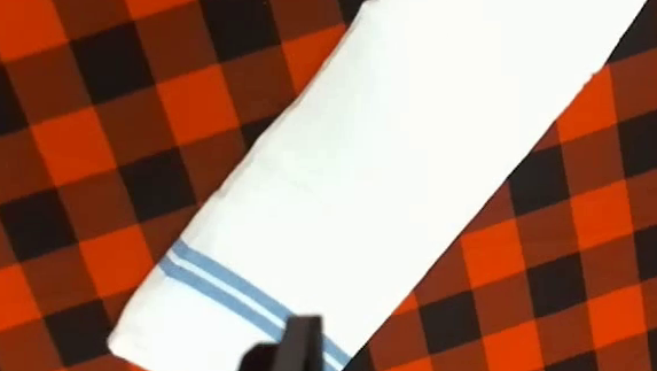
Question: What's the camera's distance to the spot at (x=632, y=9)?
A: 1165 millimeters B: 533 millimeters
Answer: B

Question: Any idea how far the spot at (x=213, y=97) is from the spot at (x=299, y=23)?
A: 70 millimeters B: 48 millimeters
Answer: A

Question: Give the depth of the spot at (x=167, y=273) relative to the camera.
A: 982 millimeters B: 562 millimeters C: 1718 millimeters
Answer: B

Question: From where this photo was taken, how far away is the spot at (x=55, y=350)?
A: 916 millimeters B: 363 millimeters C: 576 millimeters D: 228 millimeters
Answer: C

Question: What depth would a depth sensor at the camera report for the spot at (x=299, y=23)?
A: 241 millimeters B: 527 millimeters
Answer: B

